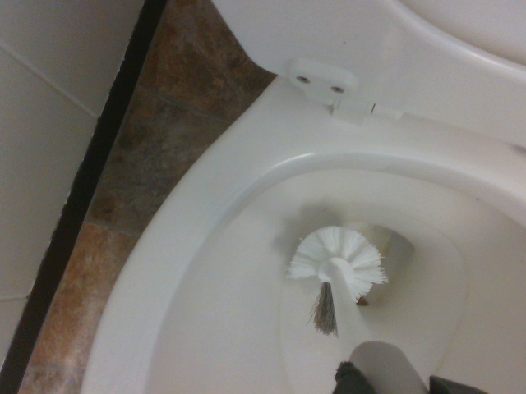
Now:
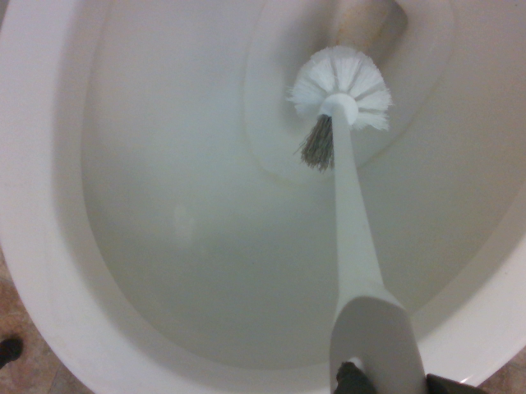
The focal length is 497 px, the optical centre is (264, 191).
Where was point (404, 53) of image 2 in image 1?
[419, 273]
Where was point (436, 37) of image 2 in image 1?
[449, 266]
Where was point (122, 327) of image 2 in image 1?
out of view
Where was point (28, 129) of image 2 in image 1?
out of view
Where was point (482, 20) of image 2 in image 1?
[495, 267]
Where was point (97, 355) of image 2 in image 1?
out of view
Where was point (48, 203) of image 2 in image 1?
out of view
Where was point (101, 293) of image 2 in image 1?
out of view
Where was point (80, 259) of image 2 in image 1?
out of view
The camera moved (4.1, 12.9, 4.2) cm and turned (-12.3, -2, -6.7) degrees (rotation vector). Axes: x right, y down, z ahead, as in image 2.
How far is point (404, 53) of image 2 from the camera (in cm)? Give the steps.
In image 1: (419, 273)
Lens distortion: small
Without the rotation = (419, 273) rotated by (12.3, 2, 6.7) degrees = (431, 185)
Disparity in y = 185 - 53 = 132 px
Pixels from centre = 185 - 191 = -6 px
Depth = (focal length × move down - pixels from centre × move ahead) / disparity = (497 × 12.9 - (-6) × 4.2) / 132 = (6411.3 - (-25.2)) / 132 = 6436.5 / 132 = 48.8 cm
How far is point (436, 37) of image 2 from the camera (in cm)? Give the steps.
In image 1: (449, 266)
Lens distortion: small
Without the rotation = (449, 266) rotated by (12.3, 2, 6.7) degrees = (462, 181)
Disparity in y = 181 - 37 = 144 px
Pixels from centre = 181 - 191 = -10 px
Depth = (focal length × move down - pixels from centre × move ahead) / disparity = (497 × 12.9 - (-10) × 4.2) / 144 = (6411.3 - (-42)) / 144 = 6453.3 / 144 = 44.8 cm
